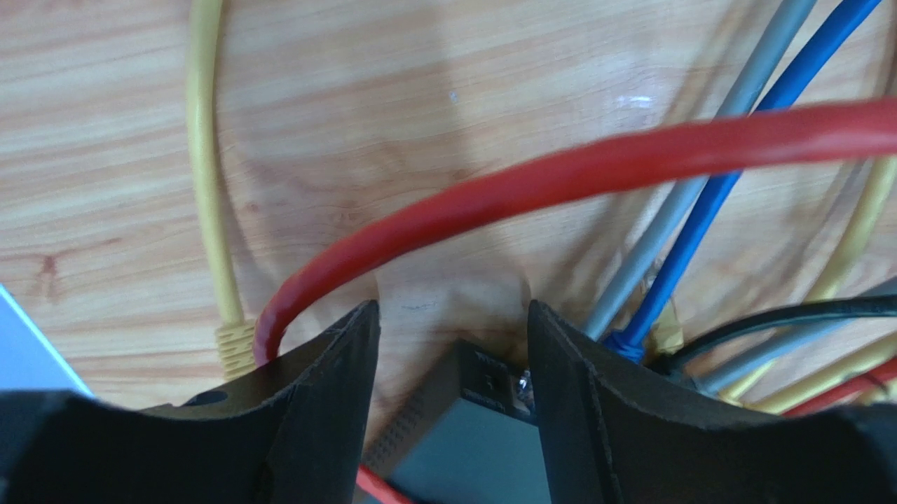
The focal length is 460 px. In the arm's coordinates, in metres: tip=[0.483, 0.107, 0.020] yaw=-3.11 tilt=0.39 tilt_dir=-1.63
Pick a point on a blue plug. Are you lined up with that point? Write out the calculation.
Blue plug: pixel (631, 341)
Where the gripper would land: (452, 306)
Gap right in the picture ≈ 0.054 m
Gap up in the picture ≈ 0.000 m
Picture right, in the arm's axes = (cos(yaw), sin(yaw)) = (cos(-3.11), sin(-3.11)) = (-1.000, -0.032)
Picture up, in the arm's axes = (-sin(yaw), cos(yaw)) = (0.032, -1.000)
Move = gap right * picture right + gap up * picture up = 0.054 * (-1.000, -0.032) + 0.000 * (0.032, -1.000) = (-0.054, -0.002) m
Goal = tip + move = (0.483, 0.107) + (-0.054, -0.002) = (0.429, 0.105) m
Length of the move = sqrt((-0.054)^2 + (-0.002)^2) = 0.054 m
Lined up (within 0.02 m)? 0.054 >= 0.02, so no
